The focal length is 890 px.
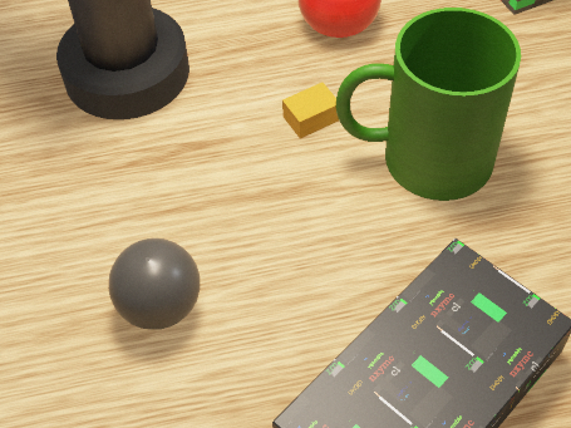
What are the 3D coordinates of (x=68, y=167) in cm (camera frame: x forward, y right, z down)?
(65.0, -15.8, -3.4)

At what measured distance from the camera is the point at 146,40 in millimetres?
650

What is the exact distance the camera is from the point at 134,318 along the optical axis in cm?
54.0

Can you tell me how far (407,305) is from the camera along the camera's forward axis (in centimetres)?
53.2

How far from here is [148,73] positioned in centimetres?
65.4

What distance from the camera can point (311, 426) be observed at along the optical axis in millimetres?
491

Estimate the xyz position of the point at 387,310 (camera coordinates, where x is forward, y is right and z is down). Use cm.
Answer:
(53.1, 6.0, 5.7)

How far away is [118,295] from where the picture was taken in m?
0.54

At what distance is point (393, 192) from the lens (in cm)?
62.8

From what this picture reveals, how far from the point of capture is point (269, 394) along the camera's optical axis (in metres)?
0.54

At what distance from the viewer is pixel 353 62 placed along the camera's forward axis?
703mm
